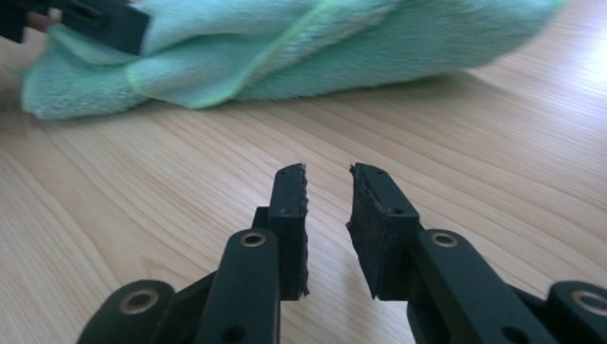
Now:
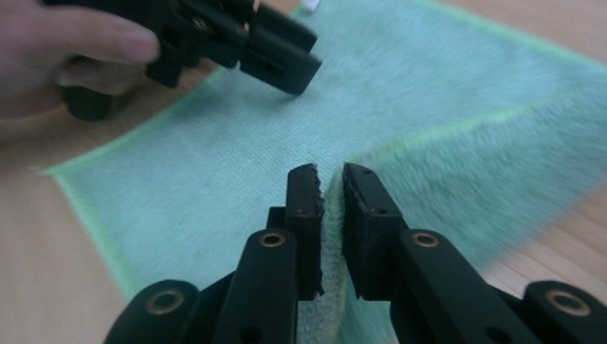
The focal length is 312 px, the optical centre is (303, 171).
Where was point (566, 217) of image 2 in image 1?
[424, 143]
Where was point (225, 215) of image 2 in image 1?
[129, 176]
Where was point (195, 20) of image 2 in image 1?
out of view
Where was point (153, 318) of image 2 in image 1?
on the gripper
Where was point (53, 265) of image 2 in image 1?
out of view
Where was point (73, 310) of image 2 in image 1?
out of view
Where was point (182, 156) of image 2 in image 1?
[91, 134]
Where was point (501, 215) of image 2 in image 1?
[373, 147]
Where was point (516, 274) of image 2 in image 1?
hidden
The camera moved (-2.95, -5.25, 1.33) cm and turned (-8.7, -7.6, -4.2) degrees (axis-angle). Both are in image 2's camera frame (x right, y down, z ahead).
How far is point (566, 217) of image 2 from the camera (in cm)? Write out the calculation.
In image 1: (424, 143)
Lens distortion: small
Without the rotation = (424, 143) rotated by (8.7, 7.6, 4.2) degrees = (482, 102)
Disparity in y = 102 − 217 = -115 px
Pixels from centre = 102 − 171 = -69 px
Depth = (focal length × move down − pixels from centre × move ahead) / disparity = (312 × (-5.25) − (-69) × 1.33) / (-115) = (-1638 − (-91.77)) / (-115) = -1546.23 / (-115) = 13.4 cm
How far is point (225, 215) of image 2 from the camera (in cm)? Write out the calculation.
In image 1: (129, 176)
Lens distortion: small
Without the rotation = (129, 176) rotated by (8.7, 7.6, 4.2) degrees = (180, 119)
Disparity in y = 119 − 215 = -96 px
Pixels from centre = 119 − 171 = -52 px
Depth = (focal length × move down − pixels from centre × move ahead) / disparity = (312 × (-5.25) − (-52) × 1.33) / (-96) = (-1638 − (-69.16)) / (-96) = -1568.84 / (-96) = 16.3 cm
